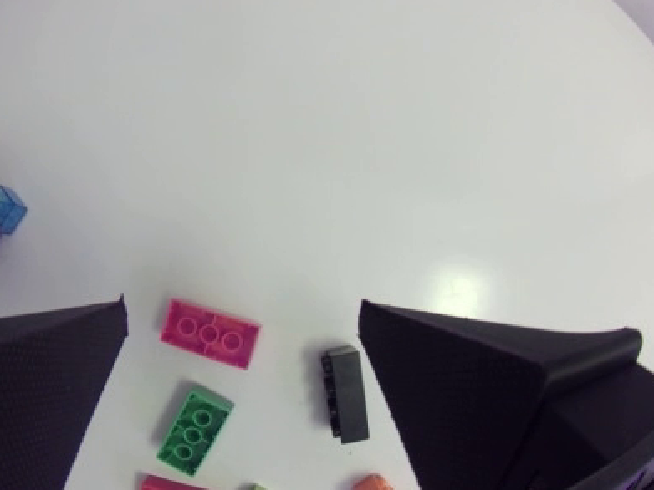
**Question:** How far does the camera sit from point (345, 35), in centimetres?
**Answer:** About 30.4 cm from the camera.

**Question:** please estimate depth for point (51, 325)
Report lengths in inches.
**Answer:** Estimated at 2.4 in.

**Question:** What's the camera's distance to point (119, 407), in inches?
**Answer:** It's about 9.7 in away.

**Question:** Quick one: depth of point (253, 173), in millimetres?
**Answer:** Approximately 279 mm.

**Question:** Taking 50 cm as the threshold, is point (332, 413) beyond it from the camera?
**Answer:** no

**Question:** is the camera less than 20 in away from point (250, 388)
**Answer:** yes

